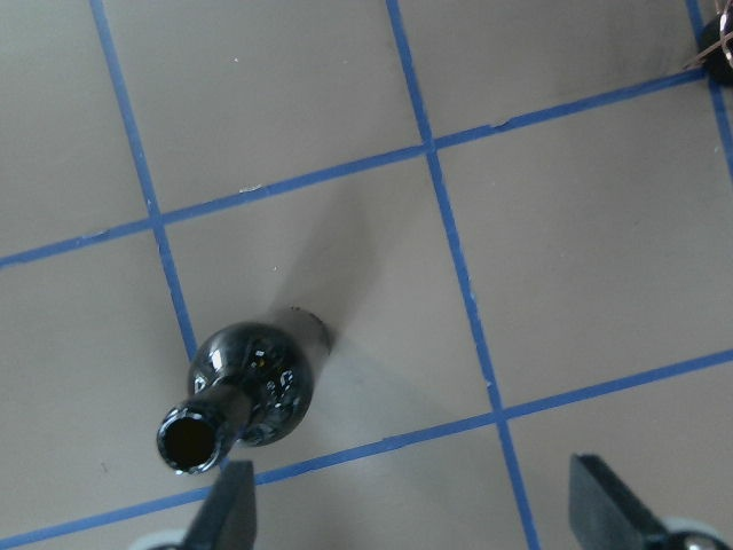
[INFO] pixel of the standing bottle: (253, 385)
